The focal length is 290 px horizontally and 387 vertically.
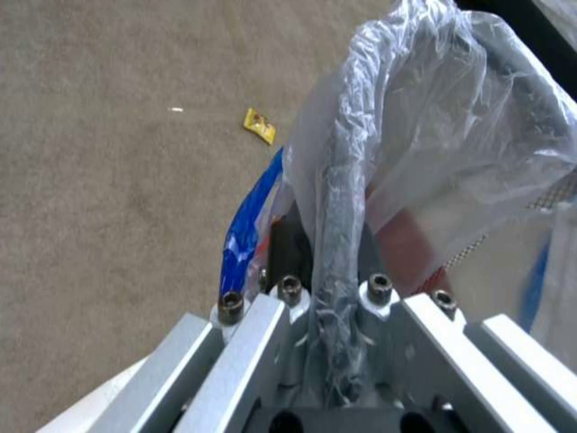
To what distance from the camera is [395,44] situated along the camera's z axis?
131 millimetres

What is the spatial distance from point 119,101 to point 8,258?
0.977 feet

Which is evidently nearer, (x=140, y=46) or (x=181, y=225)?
(x=181, y=225)

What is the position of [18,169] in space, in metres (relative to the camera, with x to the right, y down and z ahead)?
(-0.437, -0.055, 0.465)

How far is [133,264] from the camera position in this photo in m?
0.48

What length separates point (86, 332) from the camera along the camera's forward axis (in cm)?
41.3

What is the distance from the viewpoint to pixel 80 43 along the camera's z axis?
0.62 metres

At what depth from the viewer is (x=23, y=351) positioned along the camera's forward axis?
376 mm

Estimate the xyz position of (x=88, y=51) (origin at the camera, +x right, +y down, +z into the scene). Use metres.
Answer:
(-0.432, -0.264, 0.621)

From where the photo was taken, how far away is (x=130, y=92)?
0.62m

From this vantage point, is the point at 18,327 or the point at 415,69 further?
the point at 18,327

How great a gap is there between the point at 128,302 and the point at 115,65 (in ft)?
1.36

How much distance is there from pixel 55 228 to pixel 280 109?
1.828 ft

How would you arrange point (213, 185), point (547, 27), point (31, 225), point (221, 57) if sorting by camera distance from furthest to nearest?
point (547, 27), point (221, 57), point (213, 185), point (31, 225)

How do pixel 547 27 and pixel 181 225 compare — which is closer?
pixel 181 225

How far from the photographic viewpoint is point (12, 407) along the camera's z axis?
1.152 ft

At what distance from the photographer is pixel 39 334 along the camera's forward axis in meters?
0.39

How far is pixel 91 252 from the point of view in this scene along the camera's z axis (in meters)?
0.46

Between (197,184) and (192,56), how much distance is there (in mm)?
313

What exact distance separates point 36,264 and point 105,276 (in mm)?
89

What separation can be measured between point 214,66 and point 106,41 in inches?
9.73

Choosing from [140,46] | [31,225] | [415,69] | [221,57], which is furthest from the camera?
[221,57]

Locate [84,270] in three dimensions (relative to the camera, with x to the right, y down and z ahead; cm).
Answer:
(-31.5, 6.4, 44.5)
